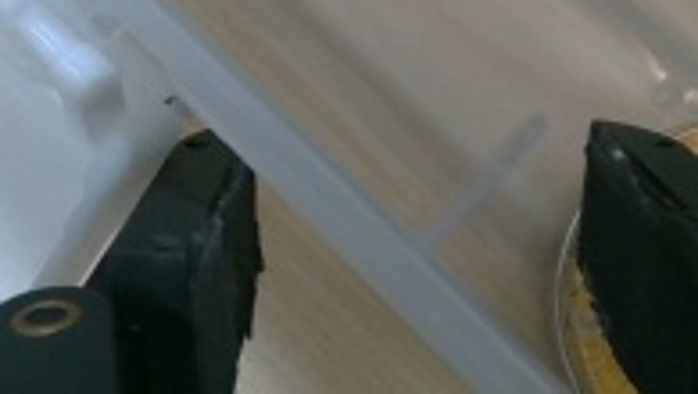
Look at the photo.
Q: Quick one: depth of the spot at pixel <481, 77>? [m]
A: 0.170 m
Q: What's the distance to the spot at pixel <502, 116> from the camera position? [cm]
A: 16.9 cm
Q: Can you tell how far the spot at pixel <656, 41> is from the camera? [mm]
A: 171 mm
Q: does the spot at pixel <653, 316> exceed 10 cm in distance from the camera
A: no
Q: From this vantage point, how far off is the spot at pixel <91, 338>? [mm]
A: 65 mm
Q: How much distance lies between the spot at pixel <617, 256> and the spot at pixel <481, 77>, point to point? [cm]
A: 8.9 cm
